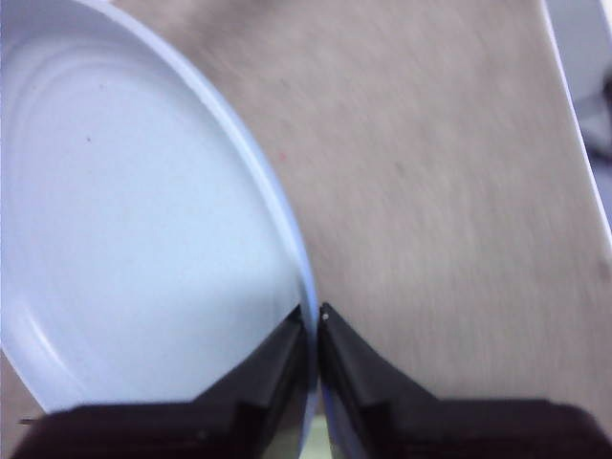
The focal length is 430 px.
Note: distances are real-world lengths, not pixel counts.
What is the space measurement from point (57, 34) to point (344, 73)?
0.33 meters

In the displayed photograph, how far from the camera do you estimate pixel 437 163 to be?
1.143 ft

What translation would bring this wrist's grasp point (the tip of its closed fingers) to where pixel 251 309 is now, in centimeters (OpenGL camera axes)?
(-2.1, 0.0, -1.5)

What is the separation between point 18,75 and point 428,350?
0.28 meters

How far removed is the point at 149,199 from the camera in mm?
154

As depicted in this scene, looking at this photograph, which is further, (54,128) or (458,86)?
(458,86)

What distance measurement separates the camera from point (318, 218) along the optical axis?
15.46 inches

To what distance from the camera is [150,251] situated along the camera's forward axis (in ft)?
0.53

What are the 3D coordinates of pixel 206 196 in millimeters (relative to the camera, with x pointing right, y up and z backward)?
(-35, 11, -142)

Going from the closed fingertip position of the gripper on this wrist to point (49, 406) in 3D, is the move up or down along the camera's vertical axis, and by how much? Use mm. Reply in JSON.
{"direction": "down", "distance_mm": 52}

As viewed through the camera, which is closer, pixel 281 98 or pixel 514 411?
pixel 514 411

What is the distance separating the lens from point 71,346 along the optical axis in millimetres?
200

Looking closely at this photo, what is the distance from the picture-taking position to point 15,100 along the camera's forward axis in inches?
6.39

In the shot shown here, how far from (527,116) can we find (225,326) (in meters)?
0.28

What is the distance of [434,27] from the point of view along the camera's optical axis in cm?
39.2

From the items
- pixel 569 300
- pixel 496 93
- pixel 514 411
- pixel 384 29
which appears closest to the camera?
pixel 514 411

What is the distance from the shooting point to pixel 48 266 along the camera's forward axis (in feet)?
0.63

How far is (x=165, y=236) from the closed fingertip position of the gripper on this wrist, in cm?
6.3

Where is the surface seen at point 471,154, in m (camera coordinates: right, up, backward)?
(0.122, 0.059, -0.336)

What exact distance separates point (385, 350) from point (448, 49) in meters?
0.26

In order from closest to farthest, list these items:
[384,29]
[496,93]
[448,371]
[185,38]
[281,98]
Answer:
1. [448,371]
2. [496,93]
3. [384,29]
4. [281,98]
5. [185,38]

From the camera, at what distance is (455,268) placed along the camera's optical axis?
31.4cm

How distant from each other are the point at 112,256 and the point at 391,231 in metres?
0.23

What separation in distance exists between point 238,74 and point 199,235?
1.409 feet

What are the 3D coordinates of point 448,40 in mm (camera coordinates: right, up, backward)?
(117, 165, -380)

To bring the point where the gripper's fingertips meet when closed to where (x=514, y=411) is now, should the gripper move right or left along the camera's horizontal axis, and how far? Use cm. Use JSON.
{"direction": "right", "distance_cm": 2.6}

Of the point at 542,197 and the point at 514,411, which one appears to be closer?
the point at 514,411
